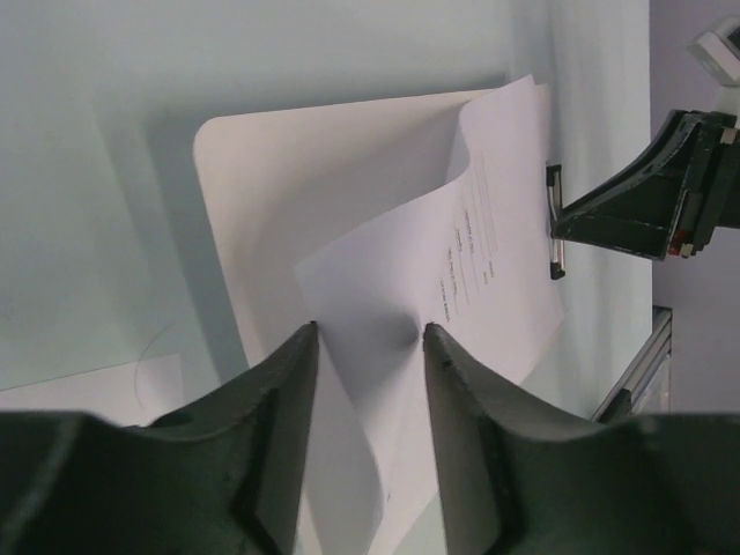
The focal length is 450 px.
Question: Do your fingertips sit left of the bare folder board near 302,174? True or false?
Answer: False.

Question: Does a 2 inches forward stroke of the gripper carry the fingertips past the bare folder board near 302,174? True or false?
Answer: False.

